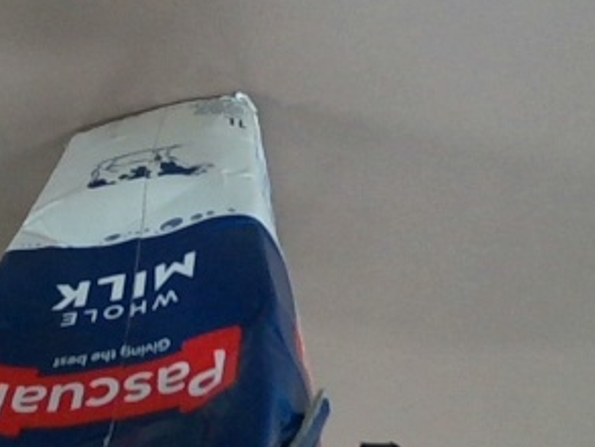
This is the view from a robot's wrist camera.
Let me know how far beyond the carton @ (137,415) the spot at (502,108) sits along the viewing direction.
17.8 cm.

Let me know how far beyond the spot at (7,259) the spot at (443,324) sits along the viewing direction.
15.6 cm.

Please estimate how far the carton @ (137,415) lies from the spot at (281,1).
19.2 cm.

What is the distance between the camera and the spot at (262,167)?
25.4 cm.

